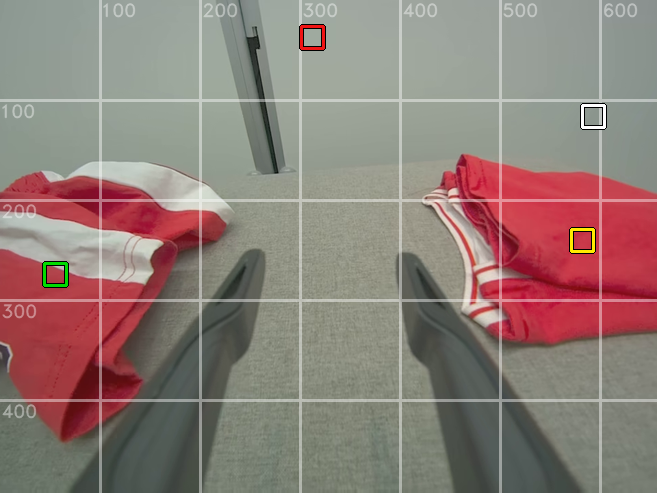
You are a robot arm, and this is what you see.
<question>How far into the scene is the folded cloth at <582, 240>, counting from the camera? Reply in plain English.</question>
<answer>I'd estimate 22.3cm.</answer>
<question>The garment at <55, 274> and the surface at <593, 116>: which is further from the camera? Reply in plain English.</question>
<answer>The surface at <593, 116> is deeper.</answer>
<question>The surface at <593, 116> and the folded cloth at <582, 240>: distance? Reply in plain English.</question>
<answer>Roughly 59.3cm in a straight line.</answer>
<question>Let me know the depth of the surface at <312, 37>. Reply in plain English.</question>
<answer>The surface at <312, 37> sits about 57.7cm away.</answer>
